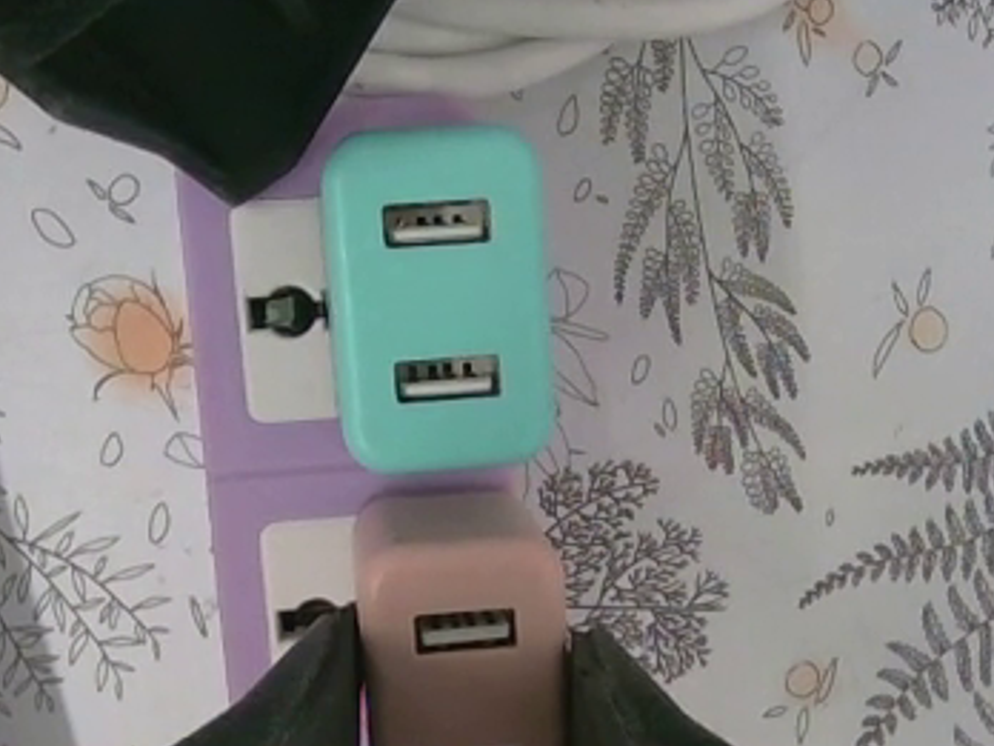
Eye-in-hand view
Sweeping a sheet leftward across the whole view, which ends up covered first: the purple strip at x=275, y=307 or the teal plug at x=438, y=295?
The teal plug
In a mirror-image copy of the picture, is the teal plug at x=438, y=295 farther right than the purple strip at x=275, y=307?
No
